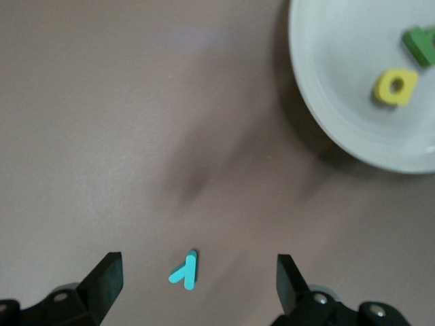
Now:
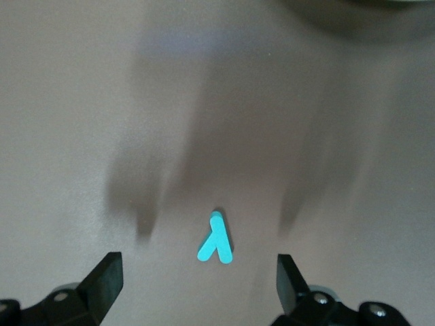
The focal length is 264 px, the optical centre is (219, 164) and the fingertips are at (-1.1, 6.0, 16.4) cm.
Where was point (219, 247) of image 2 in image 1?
[187, 276]
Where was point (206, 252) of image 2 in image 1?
[176, 278]
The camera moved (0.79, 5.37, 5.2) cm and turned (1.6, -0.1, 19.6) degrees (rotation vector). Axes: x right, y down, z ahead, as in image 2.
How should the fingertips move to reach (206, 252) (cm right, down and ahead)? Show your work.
Same point in image 1: (176, 278)
Lens distortion: small
With the camera's turn undone = (176, 278) rotated by (-1.6, 0.1, -19.6) degrees = (218, 295)
Parallax in y = 295 - 252 = 43 px
Pixels from centre = 295 - 164 = 131 px
Depth = (focal length * move down - pixels from centre * move ahead) / parallax = (264 * 5.37 - 131 * 5.2) / 43 = (1417.68 - 681.2) / 43 = 736.48 / 43 = 17.1 cm
Right of the camera = (x - centre x) * depth / focal length = (206 - 219) * 17.1 / 264 = -0.8 cm
Down from the camera = (y - centre y) * depth / focal length = (252 - 164) * 17.1 / 264 = 5.7 cm
From the fingertips = (right, down, depth) - fingertips = (-0.8, 5.7, 17.1) - (-1.1, 6.0, 16.4) = (0.3, -0.3, 0.7) cm
Is that point where the fingertips would close? maybe
